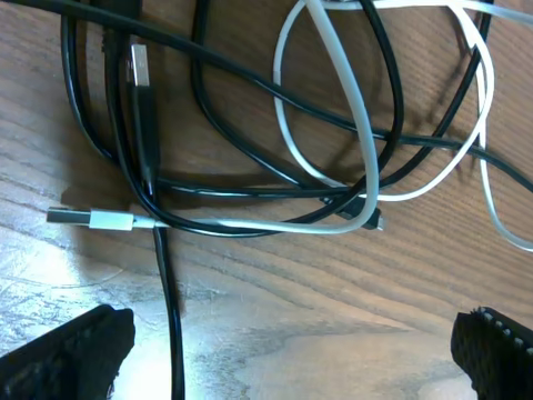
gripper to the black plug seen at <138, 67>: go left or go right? left
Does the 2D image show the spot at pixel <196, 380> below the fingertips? yes
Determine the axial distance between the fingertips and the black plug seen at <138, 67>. 6.3 cm
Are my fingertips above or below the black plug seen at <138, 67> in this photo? below
